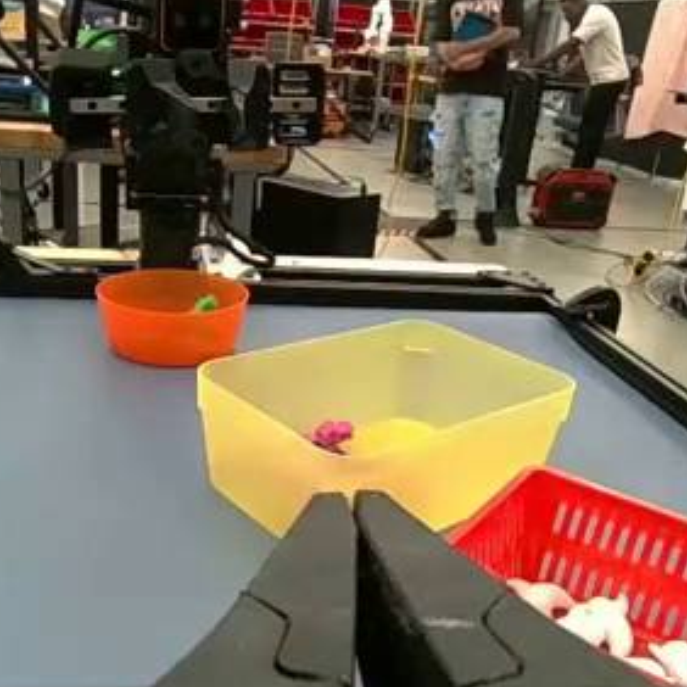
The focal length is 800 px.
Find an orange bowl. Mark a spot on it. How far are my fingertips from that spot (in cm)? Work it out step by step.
Where the fingertips would meet: at (349, 548), depth ~ 10.9 cm
Orange bowl: at (162, 334), depth ~ 57.6 cm
Ahead = object depth - fingertip depth = 57.6 - 10.9 = 46.7 cm
Right of the fingertips ~ -9.0 cm
Down from the fingertips ~ -7.5 cm
Total distance = sqrt(ahead**2 + right**2 + down**2) = sqrt(46.7**2 + (-9.0)**2 + (-7.5)**2) = 48.1 cm
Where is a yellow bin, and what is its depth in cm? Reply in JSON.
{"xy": [361, 386], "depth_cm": 50.3}
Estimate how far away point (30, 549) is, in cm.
37.0
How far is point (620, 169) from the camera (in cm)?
549.9
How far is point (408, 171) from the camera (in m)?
4.90
